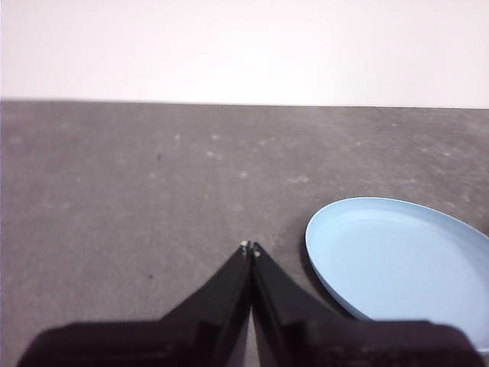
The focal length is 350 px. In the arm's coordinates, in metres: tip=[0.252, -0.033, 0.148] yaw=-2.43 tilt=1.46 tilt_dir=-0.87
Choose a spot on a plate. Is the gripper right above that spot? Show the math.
Plate: at (401, 271)
Where the gripper would land: below the picture
Offset right in the picture ≈ 0.159 m
Offset up in the picture ≈ 0.155 m
Picture right, in the arm's axes = (cos(yaw), sin(yaw)) = (cos(-2.43), sin(-2.43)) = (-0.757, -0.653)
Picture up, in the arm's axes = (-sin(yaw), cos(yaw)) = (0.653, -0.757)
Move = offset right · picture right + offset up · picture up = 0.159 · (-0.757, -0.653) + 0.155 · (0.653, -0.757) = (-0.019, -0.221) m
Target = tip + move = (0.252, -0.033) + (-0.019, -0.221) = (0.233, -0.254) m
Distance to move = √((-0.019)² + (-0.221)²) = 0.222 m
Lined up (within 0.02 m)? 0.222 ≥ 0.02, so no
